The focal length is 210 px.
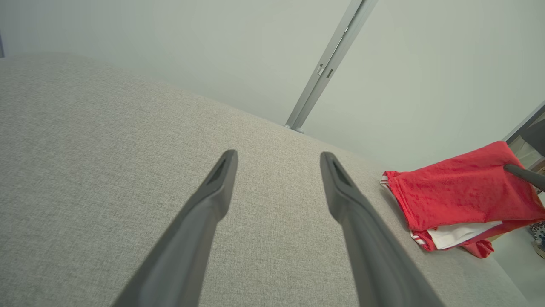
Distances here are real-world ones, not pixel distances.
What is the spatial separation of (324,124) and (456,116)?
0.57 meters

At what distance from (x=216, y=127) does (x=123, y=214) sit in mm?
196

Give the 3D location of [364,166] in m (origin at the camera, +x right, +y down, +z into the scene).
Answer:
(0.219, 0.051, 0.493)

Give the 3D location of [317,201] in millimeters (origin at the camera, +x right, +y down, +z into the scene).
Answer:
(66, 83, 306)

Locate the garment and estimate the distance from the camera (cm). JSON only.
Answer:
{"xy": [460, 196], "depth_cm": 34.2}

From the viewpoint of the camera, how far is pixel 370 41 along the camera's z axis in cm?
67.2

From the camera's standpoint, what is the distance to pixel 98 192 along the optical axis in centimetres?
19.0

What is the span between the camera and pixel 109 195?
0.19 metres

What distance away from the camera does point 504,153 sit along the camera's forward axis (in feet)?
1.04

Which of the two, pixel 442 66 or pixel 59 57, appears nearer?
pixel 59 57

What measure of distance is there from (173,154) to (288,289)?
0.664 ft

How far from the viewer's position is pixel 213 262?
189mm

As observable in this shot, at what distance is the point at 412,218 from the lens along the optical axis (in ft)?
1.15

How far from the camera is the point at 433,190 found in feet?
1.20

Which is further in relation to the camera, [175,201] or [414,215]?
[414,215]

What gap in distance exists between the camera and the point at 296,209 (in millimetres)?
276

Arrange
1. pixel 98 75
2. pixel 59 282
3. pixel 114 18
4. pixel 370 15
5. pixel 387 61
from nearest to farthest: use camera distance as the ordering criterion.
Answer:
1. pixel 59 282
2. pixel 98 75
3. pixel 114 18
4. pixel 370 15
5. pixel 387 61
